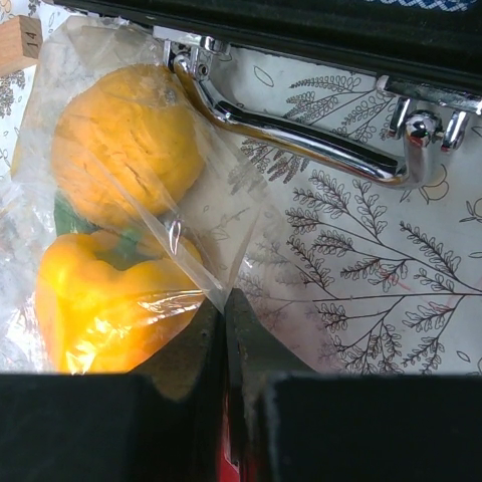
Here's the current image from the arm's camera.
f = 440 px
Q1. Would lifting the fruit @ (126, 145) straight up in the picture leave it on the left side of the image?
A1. yes

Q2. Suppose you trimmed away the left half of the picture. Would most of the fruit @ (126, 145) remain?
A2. no

